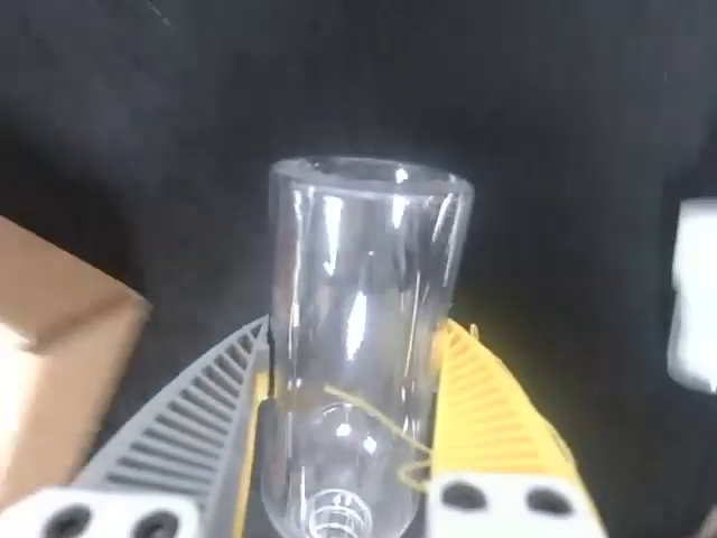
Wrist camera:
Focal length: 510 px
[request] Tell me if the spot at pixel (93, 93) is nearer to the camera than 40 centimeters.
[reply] Yes
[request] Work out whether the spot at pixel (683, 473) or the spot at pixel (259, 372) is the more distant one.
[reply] spot at pixel (683, 473)
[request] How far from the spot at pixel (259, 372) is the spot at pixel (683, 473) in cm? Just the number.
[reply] 13.5
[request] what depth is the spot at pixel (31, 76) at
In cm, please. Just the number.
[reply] 17.4
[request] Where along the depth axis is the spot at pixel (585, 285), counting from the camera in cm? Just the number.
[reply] 15.0
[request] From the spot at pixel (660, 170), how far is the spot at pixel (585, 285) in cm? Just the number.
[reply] 3.7
